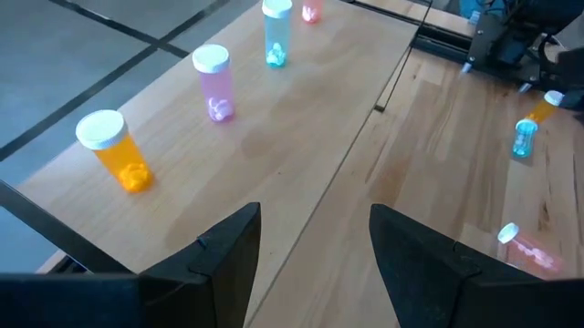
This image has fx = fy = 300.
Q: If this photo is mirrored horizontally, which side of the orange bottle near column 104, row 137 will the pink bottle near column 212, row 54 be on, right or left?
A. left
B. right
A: A. left
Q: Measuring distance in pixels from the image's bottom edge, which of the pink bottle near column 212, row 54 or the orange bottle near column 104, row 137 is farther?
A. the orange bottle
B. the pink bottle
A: B. the pink bottle
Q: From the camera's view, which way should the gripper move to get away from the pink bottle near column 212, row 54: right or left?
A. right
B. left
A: A. right
